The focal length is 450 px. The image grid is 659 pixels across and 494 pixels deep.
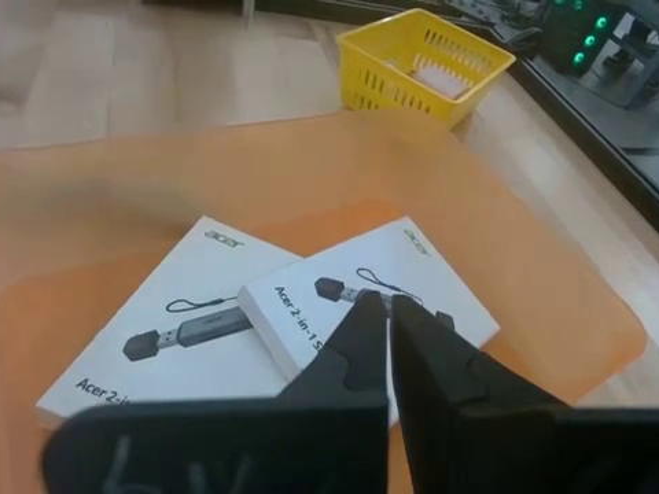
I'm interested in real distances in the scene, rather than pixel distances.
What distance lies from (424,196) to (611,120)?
2967 millimetres

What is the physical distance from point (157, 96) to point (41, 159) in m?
0.10

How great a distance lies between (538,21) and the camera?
3.22m

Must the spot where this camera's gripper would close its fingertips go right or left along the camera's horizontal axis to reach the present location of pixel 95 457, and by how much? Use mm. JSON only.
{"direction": "left", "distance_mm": 36}

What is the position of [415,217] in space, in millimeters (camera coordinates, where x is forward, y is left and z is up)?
(312, -61, 21)

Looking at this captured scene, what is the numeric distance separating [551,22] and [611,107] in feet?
2.66

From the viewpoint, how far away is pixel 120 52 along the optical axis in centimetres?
36.9

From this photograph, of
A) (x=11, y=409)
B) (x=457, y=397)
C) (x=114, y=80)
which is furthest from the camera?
(x=114, y=80)

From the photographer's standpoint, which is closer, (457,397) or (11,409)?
(457,397)

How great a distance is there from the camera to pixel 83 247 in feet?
0.78

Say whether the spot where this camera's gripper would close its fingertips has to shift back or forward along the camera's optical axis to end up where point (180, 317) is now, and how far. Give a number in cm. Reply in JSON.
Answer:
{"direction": "forward", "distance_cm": 9.7}

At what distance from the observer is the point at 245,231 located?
10.56 inches

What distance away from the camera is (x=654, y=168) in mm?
2376

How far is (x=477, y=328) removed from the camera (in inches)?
9.54

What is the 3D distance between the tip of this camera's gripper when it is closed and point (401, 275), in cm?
14.0

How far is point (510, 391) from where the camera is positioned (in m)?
0.06

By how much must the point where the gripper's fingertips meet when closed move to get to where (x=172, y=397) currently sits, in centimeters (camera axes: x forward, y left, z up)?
(7.4, 8.0, -4.2)

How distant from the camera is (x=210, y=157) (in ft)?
0.99

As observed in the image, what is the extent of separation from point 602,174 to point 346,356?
0.44 m

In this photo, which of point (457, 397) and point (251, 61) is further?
point (251, 61)

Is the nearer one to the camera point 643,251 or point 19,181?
point 19,181

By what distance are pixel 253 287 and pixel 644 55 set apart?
11.699ft

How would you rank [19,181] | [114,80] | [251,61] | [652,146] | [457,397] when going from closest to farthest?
1. [457,397]
2. [19,181]
3. [114,80]
4. [251,61]
5. [652,146]

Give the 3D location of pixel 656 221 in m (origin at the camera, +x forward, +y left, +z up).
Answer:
(0.373, -0.288, 0.022)

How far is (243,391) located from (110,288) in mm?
90

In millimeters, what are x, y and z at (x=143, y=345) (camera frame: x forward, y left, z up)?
(193, 78, -41)

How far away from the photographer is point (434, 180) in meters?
0.34
